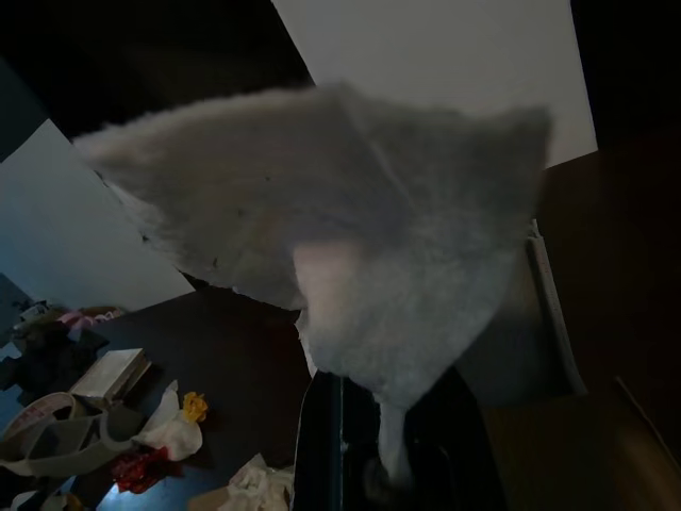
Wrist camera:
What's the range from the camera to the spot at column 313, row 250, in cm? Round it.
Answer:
From the viewpoint of this photo, the spot at column 313, row 250 is 7 centimeters away.
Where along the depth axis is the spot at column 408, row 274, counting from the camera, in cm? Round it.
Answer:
The spot at column 408, row 274 has a depth from the camera of 6 centimeters.
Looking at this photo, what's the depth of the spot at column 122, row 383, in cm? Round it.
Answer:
The spot at column 122, row 383 lies at roughly 54 centimeters from the camera.
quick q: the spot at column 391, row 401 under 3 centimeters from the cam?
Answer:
no
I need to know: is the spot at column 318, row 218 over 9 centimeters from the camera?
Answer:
no
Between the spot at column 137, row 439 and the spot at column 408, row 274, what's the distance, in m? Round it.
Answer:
The segment joining the spot at column 137, row 439 and the spot at column 408, row 274 has a length of 0.47 meters.
